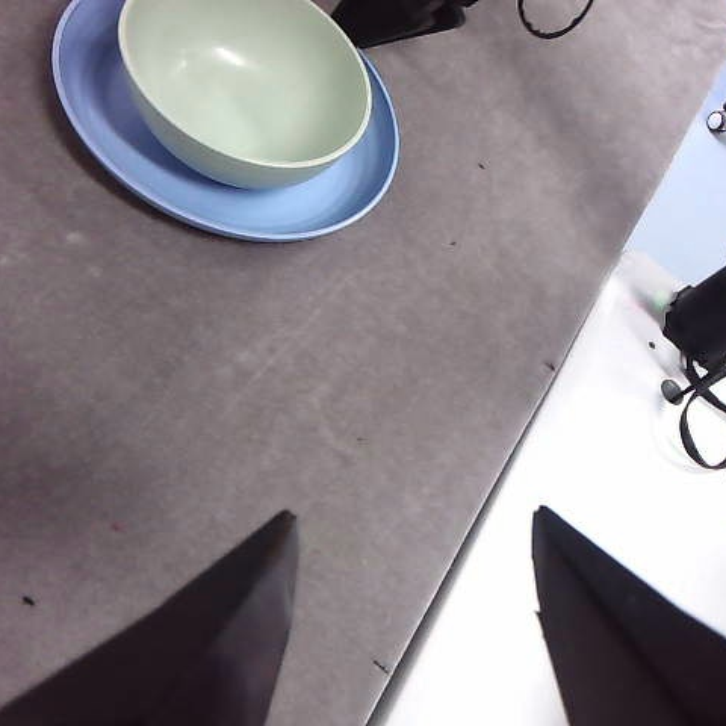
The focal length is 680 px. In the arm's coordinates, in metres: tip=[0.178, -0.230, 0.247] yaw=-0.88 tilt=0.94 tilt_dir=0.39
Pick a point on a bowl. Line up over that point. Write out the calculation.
Bowl: pixel (251, 89)
Where the gripper would land: (230, 667)
Gap right in the image ≈ -0.034 m, after correcting for the viewing angle (in raw pixels, the point is right of the landing spot)
Gap up in the image ≈ 0.334 m
Image right, in the arm's axes = (cos(yaw), sin(yaw)) = (cos(-0.88), sin(-0.88)) = (0.637, -0.771)
Image up, in the arm's axes = (-sin(yaw), cos(yaw)) = (0.771, 0.637)
Move = gap right · image right + gap up · image up = -0.034 · (0.637, -0.771) + 0.334 · (0.771, 0.637) = (0.236, 0.239) m
Goal = tip + move = (0.178, -0.230) + (0.236, 0.239) = (0.414, 0.009) m
Length of the move = √(0.236² + 0.239²) = 0.336 m
Lined up before the move (within 0.02 m)? 0.336 ≥ 0.02, so no
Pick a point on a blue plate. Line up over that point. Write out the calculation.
Blue plate: pixel (322, 204)
Where the gripper would land: (230, 667)
Gap right in the image ≈ 0.019 m
Gap up in the image ≈ 0.260 m
Image right, in the arm's axes = (cos(yaw), sin(yaw)) = (cos(-0.88), sin(-0.88)) = (0.637, -0.771)
Image up, in the arm's axes = (-sin(yaw), cos(yaw)) = (0.771, 0.637)
Move = gap right · image right + gap up · image up = 0.019 · (0.637, -0.771) + 0.260 · (0.771, 0.637) = (0.213, 0.151) m
Goal = tip + move = (0.178, -0.230) + (0.213, 0.151) = (0.391, -0.079) m
Length of the move = √(0.213² + 0.151²) = 0.261 m
Lined up before the move (within 0.02 m)? 0.261 ≥ 0.02, so no
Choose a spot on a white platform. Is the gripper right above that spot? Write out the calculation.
White platform: pixel (602, 460)
Where the gripper would land: (230, 667)
Gap right in the image ≈ 0.222 m
Gap up in the image ≈ 0.132 m
Image right, in the arm's axes = (cos(yaw), sin(yaw)) = (cos(-0.88), sin(-0.88)) = (0.637, -0.771)
Image up, in the arm's axes = (-sin(yaw), cos(yaw)) = (0.771, 0.637)
Move = gap right · image right + gap up · image up = 0.222 · (0.637, -0.771) + 0.132 · (0.771, 0.637) = (0.243, -0.087) m
Goal = tip + move = (0.178, -0.230) + (0.243, -0.087) = (0.421, -0.317) m
Length of the move = √(0.243² + (-0.087)²) = 0.258 m
Lined up (within 0.02 m)? 0.258 ≥ 0.02, so no
